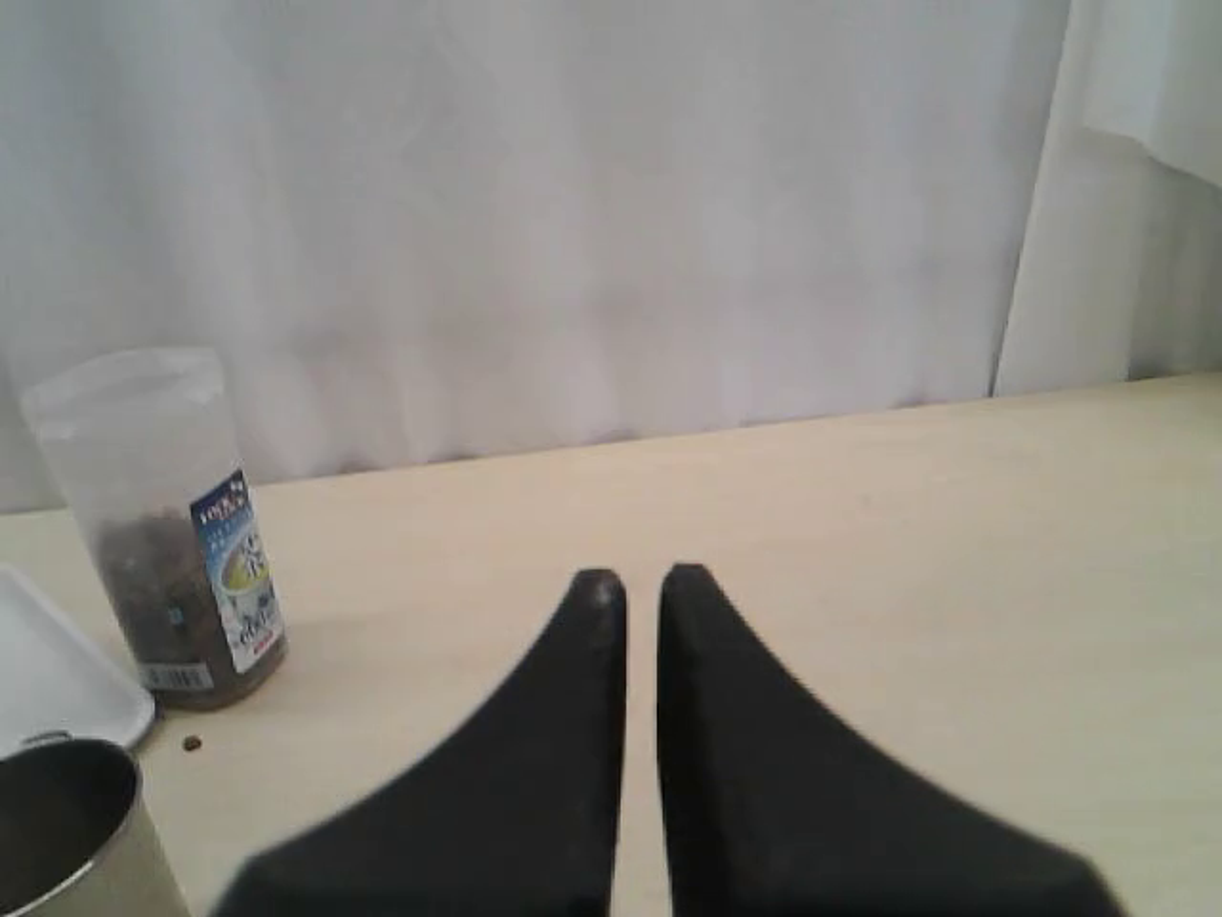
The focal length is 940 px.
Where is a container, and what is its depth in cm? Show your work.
Location: (163, 526)
Edges: (107, 356), (257, 689)
Apparent size = sqrt((257 - 107)^2 + (689 - 356)^2) = 365 px
Real size ≈ 18.1 cm
Depth = focal length * real size / apparent size = 940 * 18.1 / 365 = 46.6 cm
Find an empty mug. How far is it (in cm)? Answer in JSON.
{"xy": [67, 841], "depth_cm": 34.3}
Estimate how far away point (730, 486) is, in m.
0.646
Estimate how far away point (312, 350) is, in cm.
69.0
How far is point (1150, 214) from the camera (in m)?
0.691
